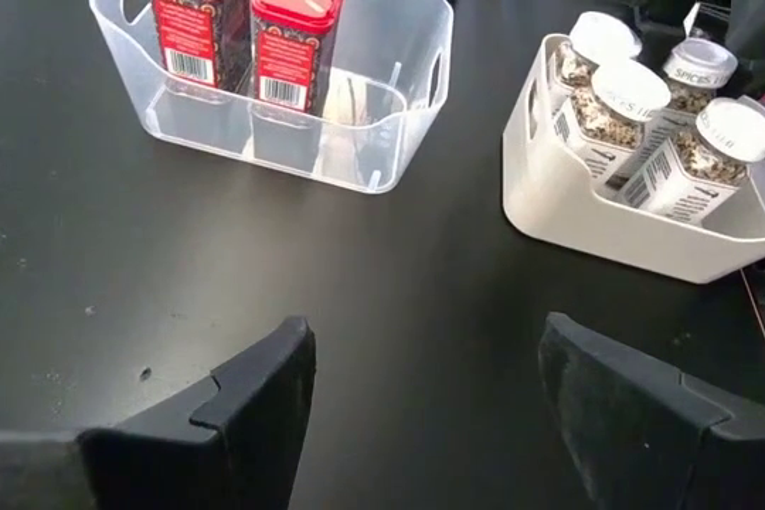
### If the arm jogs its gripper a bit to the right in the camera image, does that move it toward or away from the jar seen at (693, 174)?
toward

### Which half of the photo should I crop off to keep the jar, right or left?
left

